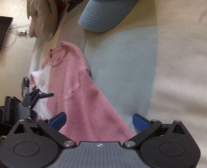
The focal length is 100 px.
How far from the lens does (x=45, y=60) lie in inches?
19.62

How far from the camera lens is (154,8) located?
0.121 metres

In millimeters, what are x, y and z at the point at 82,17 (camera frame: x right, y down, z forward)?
(-48, -164, 210)

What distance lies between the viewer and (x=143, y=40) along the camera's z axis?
0.137 meters

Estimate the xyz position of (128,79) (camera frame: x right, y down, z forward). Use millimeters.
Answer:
(37, -6, 154)

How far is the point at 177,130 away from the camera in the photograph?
6.9 cm

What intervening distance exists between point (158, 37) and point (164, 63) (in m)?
0.039

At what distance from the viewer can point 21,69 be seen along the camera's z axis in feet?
5.000

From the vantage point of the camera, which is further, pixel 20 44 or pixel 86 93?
pixel 20 44

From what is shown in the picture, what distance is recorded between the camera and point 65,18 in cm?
39.4

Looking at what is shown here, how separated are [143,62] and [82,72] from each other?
12.4cm

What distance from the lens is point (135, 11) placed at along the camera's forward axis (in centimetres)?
14.6

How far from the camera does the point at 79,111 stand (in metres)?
0.197

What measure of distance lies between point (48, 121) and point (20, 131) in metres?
0.032

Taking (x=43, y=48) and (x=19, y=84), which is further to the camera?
(x=19, y=84)

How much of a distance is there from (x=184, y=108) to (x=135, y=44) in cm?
11.4

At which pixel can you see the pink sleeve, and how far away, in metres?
(92,114), 0.185 metres

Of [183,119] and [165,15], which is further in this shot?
[165,15]
